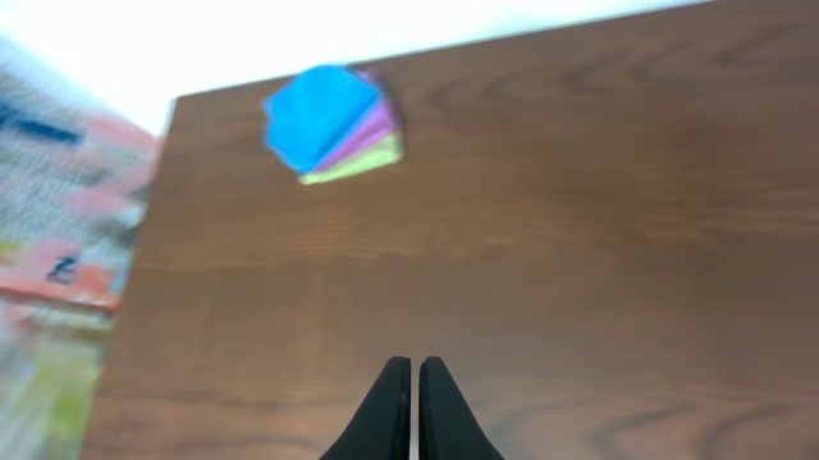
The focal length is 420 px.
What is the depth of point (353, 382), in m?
0.527
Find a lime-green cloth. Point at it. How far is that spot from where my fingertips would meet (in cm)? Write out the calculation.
Where the fingertips would meet: at (408, 377), depth ~ 9.5 cm
Lime-green cloth: at (381, 153), depth ~ 61.0 cm
Ahead = object depth - fingertip depth = 61.0 - 9.5 = 51.5 cm
Right of the fingertips ~ -4.4 cm
Down from the fingertips ~ -14.6 cm
Straight-line distance = sqrt(ahead**2 + right**2 + down**2) = sqrt(51.5**2 + (-4.4)**2 + (-14.6)**2) = 53.7 cm
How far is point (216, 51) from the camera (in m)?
0.738
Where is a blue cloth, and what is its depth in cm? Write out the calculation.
Location: (320, 106)
Opposite edges: (273, 150), (353, 73)
Size in the image = sqrt((353 - 273)**2 + (150 - 73)**2) = 111 px
True size ~ 16.1 cm
Depth = focal length * true size / size in the image = 420 * 16.1 / 111 = 60.9 cm
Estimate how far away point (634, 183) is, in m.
0.519
